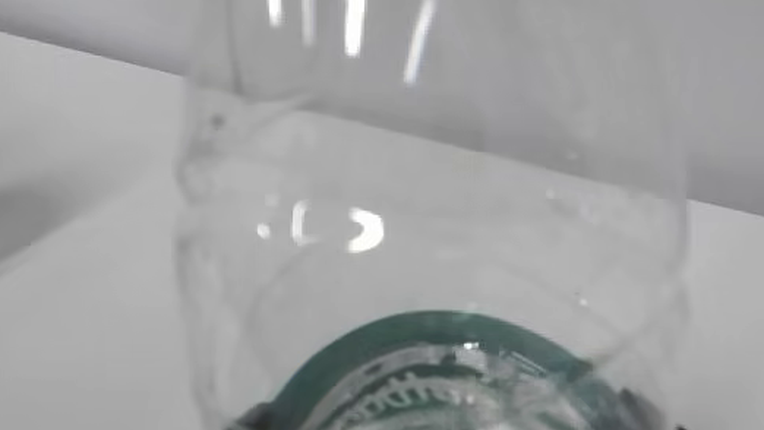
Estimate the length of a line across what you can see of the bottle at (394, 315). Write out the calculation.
Actual size ≈ 18.6 cm
Edge pixels: (186, 315), (681, 315)
Size in pixels = 681 − 186 = 495 px
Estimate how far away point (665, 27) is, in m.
0.280
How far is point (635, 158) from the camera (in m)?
0.322
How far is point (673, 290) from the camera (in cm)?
26.8
